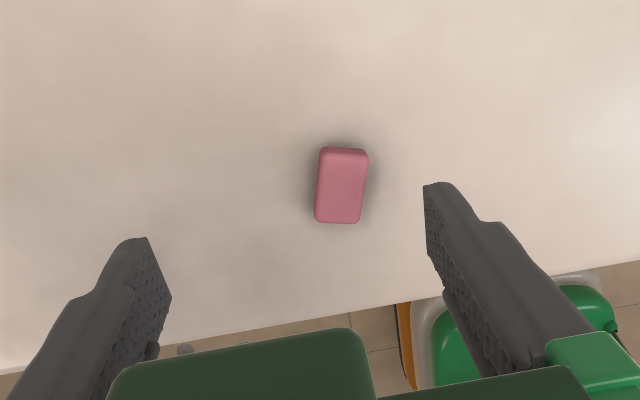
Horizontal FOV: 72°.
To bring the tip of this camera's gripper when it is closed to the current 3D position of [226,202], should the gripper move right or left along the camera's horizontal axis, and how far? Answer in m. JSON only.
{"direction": "left", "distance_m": 0.033}

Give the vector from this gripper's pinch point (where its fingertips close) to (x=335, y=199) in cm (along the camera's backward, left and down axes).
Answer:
(-3.6, -1.7, -1.6)

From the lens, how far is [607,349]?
0.080m

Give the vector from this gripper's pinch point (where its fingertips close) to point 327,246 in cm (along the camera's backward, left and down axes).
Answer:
(-6.1, -1.4, 0.7)

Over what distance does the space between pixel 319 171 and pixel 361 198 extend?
0.074ft

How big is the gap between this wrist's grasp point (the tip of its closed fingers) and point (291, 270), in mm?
69

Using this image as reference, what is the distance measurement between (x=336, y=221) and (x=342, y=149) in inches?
1.28

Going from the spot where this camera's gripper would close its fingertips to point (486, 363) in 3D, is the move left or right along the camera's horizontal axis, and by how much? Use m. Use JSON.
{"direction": "right", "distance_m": 0.051}

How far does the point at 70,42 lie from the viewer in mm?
167

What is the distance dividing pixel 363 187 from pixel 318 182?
0.065 feet

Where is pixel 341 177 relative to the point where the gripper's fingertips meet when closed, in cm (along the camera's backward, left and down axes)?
(-3.1, -1.9, -2.5)

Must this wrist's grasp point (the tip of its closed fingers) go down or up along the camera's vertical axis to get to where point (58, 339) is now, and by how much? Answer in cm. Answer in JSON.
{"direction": "down", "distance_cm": 1.9}

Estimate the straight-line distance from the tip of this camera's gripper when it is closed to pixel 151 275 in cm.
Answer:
4.8

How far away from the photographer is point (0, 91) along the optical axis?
0.173 m

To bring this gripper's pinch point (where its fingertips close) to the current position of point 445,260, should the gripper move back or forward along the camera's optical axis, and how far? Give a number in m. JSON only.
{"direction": "back", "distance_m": 0.023}

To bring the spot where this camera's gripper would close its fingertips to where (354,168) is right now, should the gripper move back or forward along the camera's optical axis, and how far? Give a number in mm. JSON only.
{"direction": "forward", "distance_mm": 29}

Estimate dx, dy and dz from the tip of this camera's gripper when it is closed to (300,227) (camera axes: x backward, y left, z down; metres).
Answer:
(-0.055, -0.001, -0.002)

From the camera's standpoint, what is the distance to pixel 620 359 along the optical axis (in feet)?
0.255

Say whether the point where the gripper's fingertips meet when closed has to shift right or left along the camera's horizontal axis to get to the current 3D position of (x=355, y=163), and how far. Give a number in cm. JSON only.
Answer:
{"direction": "right", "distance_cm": 2.5}

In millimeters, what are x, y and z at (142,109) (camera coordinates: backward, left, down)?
(-181, 72, -37)
